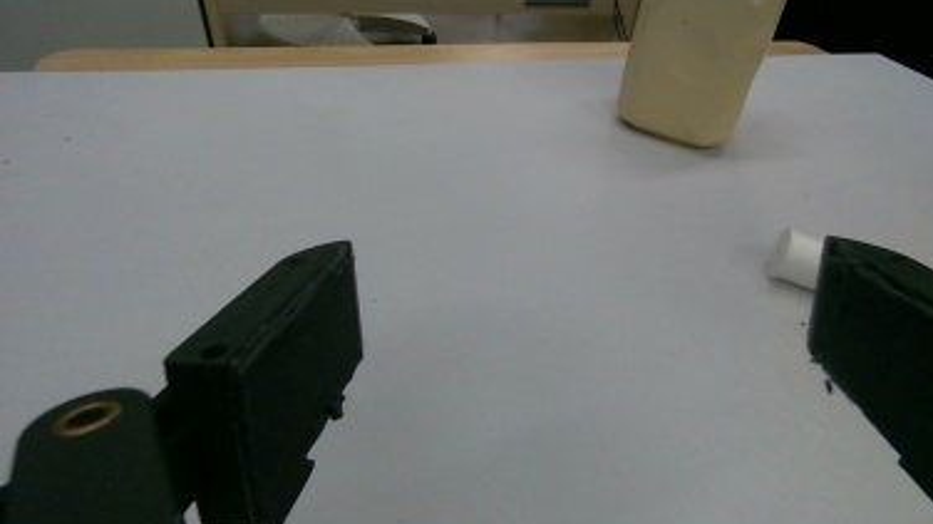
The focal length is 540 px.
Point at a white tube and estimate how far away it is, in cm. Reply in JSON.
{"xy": [795, 262], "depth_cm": 26.1}
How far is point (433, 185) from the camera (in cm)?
29.7
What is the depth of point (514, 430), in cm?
18.7
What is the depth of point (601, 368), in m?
0.213
